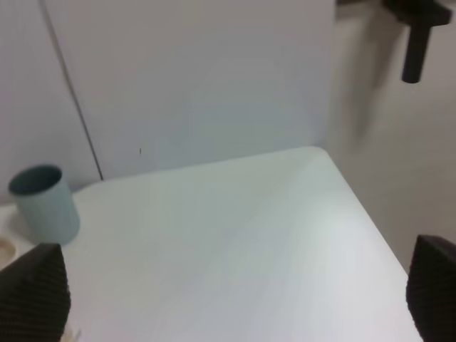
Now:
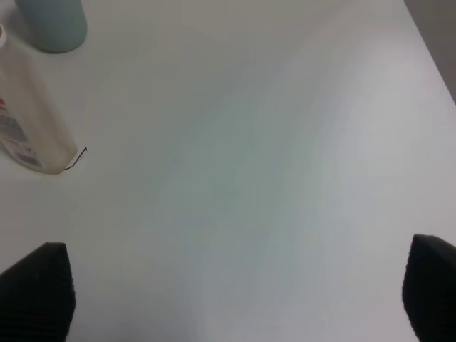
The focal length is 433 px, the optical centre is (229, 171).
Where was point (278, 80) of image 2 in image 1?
[234, 256]
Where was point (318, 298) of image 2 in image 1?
out of view
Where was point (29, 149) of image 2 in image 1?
out of view
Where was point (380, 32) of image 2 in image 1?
[312, 201]
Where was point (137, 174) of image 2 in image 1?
out of view
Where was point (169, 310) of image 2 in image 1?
out of view
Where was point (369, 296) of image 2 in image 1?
out of view
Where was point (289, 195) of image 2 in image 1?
out of view
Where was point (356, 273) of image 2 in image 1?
out of view
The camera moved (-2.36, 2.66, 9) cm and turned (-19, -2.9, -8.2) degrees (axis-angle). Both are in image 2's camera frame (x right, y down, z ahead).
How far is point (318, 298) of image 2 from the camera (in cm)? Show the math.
In image 1: out of view, so can't triangulate
Estimated depth ~ 36.3 cm
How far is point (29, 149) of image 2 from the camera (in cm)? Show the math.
In image 1: out of view, so can't triangulate
Estimated depth ~ 39.6 cm
